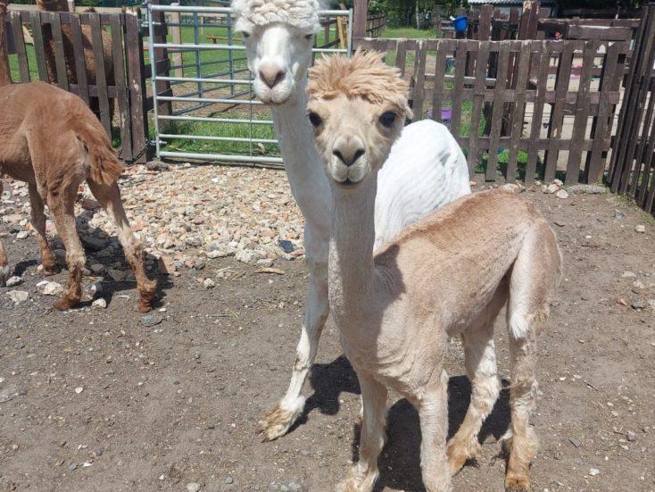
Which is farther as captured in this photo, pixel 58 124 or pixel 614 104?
pixel 614 104

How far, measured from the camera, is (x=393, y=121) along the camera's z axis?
71.3 inches

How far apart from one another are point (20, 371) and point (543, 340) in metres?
3.93

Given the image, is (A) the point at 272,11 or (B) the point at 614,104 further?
(B) the point at 614,104

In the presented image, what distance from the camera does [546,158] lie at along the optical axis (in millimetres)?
8412

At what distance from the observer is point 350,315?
2143 mm

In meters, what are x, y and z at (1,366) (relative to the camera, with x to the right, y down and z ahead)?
(-2.35, 0.87, 4.08)

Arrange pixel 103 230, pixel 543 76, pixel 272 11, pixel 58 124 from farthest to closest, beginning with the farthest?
pixel 543 76 → pixel 103 230 → pixel 58 124 → pixel 272 11

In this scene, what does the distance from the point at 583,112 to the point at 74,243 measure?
22.5 ft

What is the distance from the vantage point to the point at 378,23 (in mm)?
34246

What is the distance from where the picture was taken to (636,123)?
7.60 meters

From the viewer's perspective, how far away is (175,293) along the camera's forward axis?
5205mm

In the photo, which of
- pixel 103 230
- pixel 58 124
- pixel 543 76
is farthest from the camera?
pixel 543 76

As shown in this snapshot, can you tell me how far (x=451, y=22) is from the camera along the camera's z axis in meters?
25.5

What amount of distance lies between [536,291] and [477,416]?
0.84m

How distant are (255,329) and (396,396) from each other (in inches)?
53.9

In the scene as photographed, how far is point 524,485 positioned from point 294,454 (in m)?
1.29

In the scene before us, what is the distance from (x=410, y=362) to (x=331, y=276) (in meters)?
0.52

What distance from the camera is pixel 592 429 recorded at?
358 centimetres

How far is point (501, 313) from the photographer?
16.8 ft

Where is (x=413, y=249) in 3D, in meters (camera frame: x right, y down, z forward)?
(0.38, 0.02, 2.52)

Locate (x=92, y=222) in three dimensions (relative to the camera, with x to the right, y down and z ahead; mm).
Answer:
(-2713, -264, 6606)

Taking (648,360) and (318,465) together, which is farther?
(648,360)
